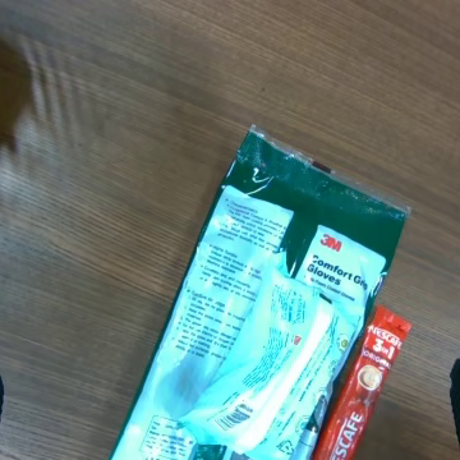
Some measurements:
The TCP must translate sideways to align with the red Nescafe stick at column 386, row 332, by 11 centimetres to the right.
The gripper's vertical error to the printed barcode at column 242, row 413, expressed in its own frame, is 13 centimetres down.
Depth-wise, along the approach, the red Nescafe stick at column 386, row 332 lies in front of the fingers by 17 centimetres.
